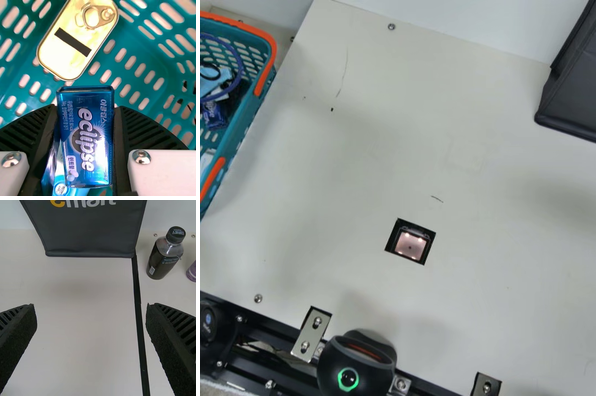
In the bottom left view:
Side to side, the width of the dark bottle at (165, 253) is about 7.4 centimetres.
